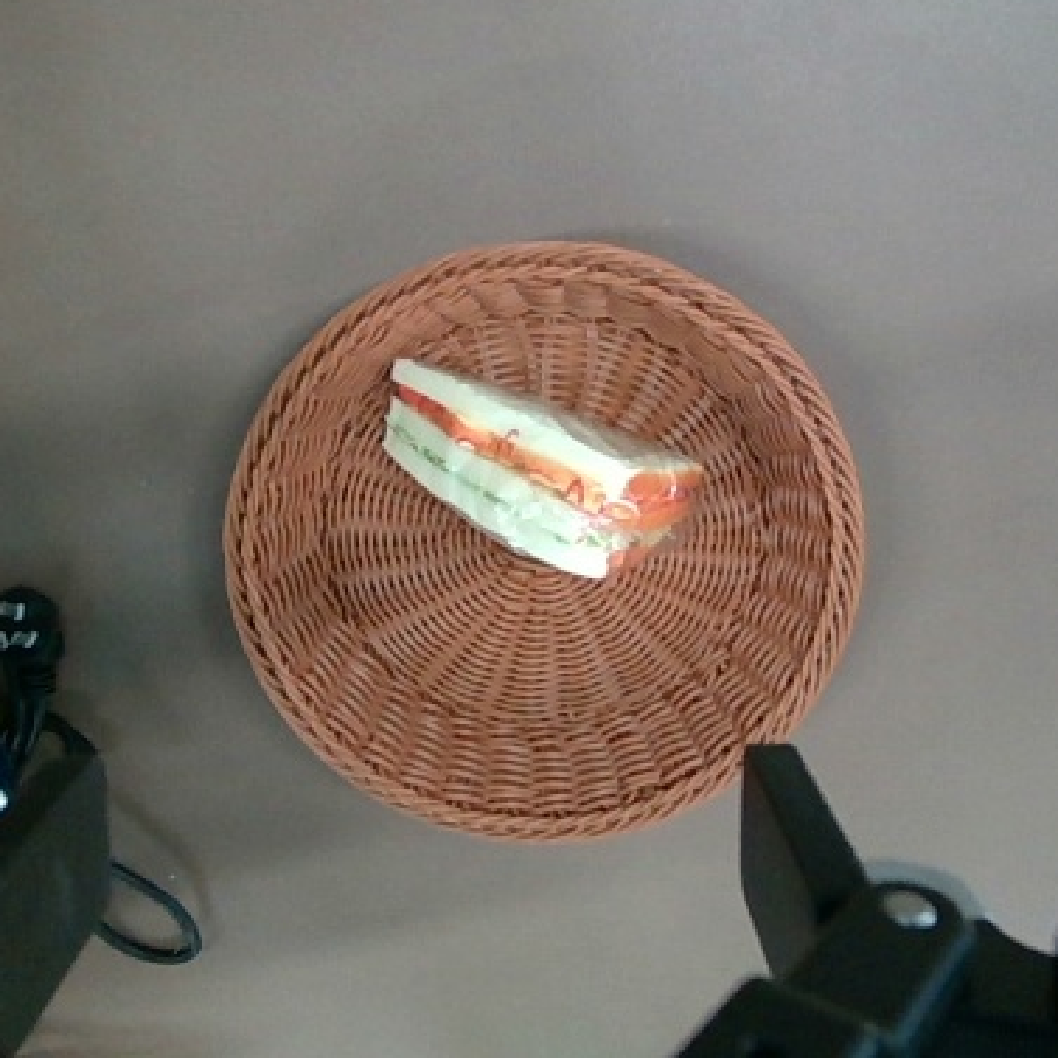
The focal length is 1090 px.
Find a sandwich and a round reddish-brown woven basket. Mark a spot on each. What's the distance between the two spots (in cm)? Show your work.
Sandwich: at (537, 467), depth ≈ 44.0 cm
Round reddish-brown woven basket: at (503, 753), depth ≈ 55.8 cm
Gap in the image plane ≈ 15.6 cm
Depth gap = 55.8 - 44.0 = 11.8 cm
Straight-line distance = √(gap in the image plane² + depth gap²) = √(15.6² + 11.8²) = 19.6 cm
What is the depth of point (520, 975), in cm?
61.9
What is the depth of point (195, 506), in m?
0.548
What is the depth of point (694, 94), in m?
0.510
